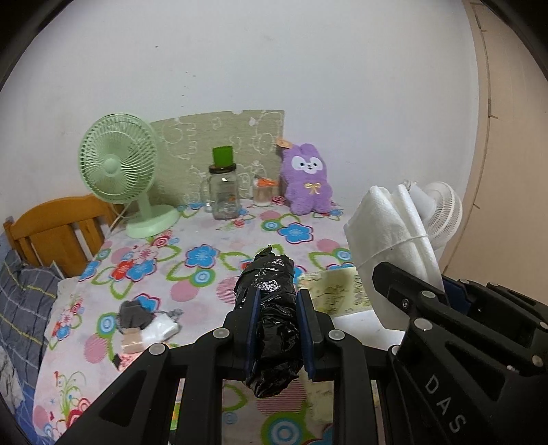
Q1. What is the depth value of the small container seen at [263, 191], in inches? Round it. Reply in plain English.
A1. Along the camera's viewing axis, the small container seen at [263, 191] is 23 in out.

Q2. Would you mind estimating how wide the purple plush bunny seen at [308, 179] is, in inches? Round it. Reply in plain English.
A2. Width-wise, the purple plush bunny seen at [308, 179] comes in at 5 in.

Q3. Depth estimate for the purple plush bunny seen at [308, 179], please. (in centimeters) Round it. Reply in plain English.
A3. The purple plush bunny seen at [308, 179] sits 55 cm from the camera.

